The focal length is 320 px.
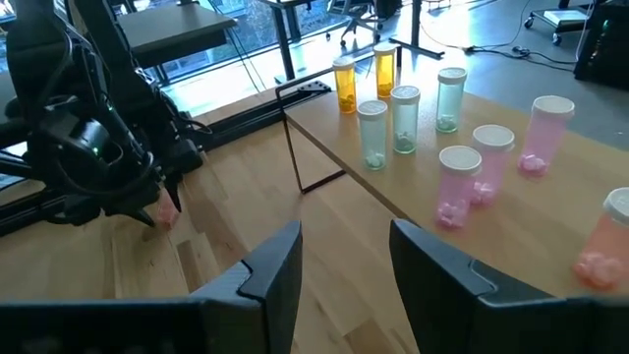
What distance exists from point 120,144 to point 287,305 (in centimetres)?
37.3

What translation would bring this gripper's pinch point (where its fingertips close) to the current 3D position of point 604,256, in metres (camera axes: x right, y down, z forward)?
(0.152, 0.026, 0.071)

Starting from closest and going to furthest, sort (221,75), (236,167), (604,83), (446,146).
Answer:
1. (446,146)
2. (236,167)
3. (604,83)
4. (221,75)

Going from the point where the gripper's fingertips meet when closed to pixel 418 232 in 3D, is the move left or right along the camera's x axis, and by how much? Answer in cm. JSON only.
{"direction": "right", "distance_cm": 1.8}

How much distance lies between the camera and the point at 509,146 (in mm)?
211

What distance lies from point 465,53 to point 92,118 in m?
3.017

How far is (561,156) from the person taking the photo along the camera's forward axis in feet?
0.931

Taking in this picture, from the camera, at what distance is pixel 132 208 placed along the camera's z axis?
40.4 centimetres

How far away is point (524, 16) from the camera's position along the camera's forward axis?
3.188 m

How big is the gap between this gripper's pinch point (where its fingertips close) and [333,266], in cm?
30.8

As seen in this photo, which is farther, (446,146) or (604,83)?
(604,83)

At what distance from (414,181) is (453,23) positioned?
371.4 cm

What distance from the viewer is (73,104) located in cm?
32.7

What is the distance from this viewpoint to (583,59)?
7.047ft

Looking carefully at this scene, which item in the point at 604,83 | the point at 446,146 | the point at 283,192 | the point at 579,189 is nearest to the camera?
the point at 579,189

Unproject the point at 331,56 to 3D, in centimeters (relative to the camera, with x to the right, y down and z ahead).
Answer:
(10.5, -120.7, 317.2)

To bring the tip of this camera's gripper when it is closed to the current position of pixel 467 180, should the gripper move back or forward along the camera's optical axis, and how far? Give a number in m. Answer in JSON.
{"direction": "forward", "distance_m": 0.093}

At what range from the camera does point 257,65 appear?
3.359m

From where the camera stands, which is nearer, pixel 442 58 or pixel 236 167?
pixel 236 167

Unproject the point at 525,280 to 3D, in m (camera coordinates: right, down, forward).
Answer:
(0.130, 0.066, 0.201)

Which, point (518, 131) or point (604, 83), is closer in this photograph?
point (518, 131)

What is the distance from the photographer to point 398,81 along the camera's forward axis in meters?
0.461

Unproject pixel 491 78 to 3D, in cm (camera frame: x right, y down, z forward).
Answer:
(127.3, -74.2, 236.1)

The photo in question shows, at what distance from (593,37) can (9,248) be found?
2.944 m

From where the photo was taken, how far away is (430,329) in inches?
3.00

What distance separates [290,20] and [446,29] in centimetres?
166.0

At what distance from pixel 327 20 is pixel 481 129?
3.756 m
